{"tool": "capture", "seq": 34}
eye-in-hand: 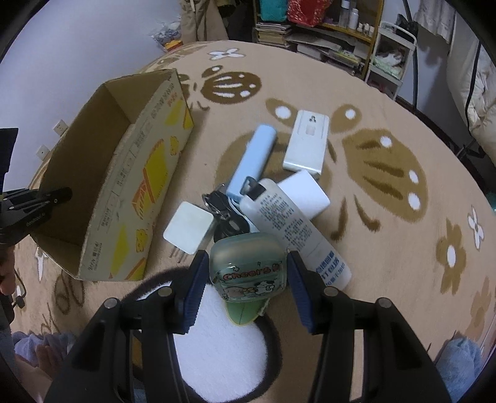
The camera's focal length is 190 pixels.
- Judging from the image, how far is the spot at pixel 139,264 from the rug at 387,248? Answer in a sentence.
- Between the spot at pixel 139,264 and the rug at 387,248, the distance is 30.0 cm.
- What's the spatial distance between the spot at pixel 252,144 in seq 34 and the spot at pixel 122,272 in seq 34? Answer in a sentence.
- The estimated distance from the spot at pixel 122,272 in seq 34 to the spot at pixel 252,144 in seq 34 is 21.2 cm.
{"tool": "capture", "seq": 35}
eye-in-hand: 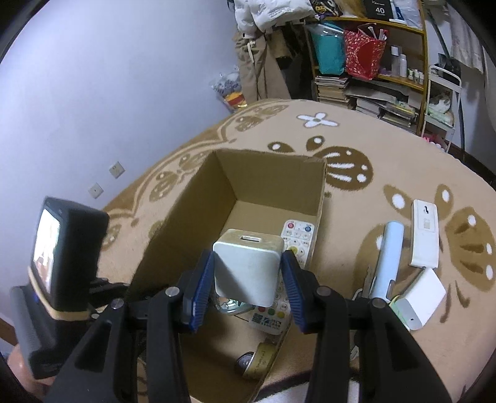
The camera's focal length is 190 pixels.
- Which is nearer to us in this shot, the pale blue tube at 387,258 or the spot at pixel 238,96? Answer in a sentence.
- Looking at the pale blue tube at 387,258 and the spot at pixel 238,96, the camera sits closer to the pale blue tube at 387,258.
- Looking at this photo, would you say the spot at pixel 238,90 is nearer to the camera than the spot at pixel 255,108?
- no
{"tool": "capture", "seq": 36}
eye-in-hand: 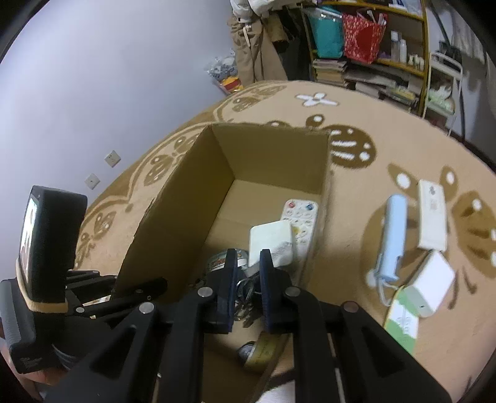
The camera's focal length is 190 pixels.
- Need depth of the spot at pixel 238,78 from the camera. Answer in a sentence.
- From the lens, the spot at pixel 238,78 is about 104.5 cm away.
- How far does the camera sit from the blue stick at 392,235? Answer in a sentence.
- Relative to the camera, the blue stick at 392,235 sits at a depth of 17.2 cm.
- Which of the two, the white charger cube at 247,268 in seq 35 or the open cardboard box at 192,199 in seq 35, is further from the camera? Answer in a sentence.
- Between the white charger cube at 247,268 in seq 35 and the open cardboard box at 192,199 in seq 35, the object deeper in the scene is the open cardboard box.
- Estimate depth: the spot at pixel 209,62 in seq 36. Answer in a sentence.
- The distance from the camera to the spot at pixel 209,62 in seq 36 is 100.9 cm.
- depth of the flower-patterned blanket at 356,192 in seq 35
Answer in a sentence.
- By my estimate, the flower-patterned blanket at 356,192 in seq 35 is 26.5 cm from the camera.
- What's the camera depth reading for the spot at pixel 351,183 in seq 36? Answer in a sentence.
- Seen from the camera, the spot at pixel 351,183 in seq 36 lies at a depth of 24.2 cm.
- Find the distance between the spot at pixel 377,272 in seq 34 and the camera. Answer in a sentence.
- Measured from the camera, the spot at pixel 377,272 in seq 34 is 17.5 cm away.
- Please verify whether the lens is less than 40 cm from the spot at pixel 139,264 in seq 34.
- yes
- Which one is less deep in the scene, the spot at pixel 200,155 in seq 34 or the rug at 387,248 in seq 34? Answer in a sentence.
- The nearer to the camera, of the spot at pixel 200,155 in seq 34 and the rug at 387,248 in seq 34, is the rug at 387,248 in seq 34.
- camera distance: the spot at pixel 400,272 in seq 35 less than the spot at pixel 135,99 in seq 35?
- yes
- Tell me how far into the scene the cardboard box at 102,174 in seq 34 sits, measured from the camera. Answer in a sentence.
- Measured from the camera, the cardboard box at 102,174 in seq 34 is 24.9 cm away.
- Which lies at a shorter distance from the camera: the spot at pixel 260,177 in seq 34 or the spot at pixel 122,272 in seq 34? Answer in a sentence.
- Measured from the camera, the closer of the spot at pixel 260,177 in seq 34 and the spot at pixel 122,272 in seq 34 is the spot at pixel 122,272 in seq 34.
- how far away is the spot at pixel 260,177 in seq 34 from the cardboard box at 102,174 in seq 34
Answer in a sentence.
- Between the cardboard box at 102,174 in seq 34 and the spot at pixel 260,177 in seq 34, the distance is 25.8 cm.
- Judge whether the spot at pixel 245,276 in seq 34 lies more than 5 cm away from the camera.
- yes
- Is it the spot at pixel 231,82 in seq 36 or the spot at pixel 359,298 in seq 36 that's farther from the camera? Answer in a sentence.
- From the camera's viewpoint, the farther of the spot at pixel 231,82 in seq 36 and the spot at pixel 359,298 in seq 36 is the spot at pixel 231,82 in seq 36.
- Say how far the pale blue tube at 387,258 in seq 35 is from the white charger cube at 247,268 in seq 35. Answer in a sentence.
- The white charger cube at 247,268 in seq 35 lies at a distance from the pale blue tube at 387,258 in seq 35 of about 18.4 cm.
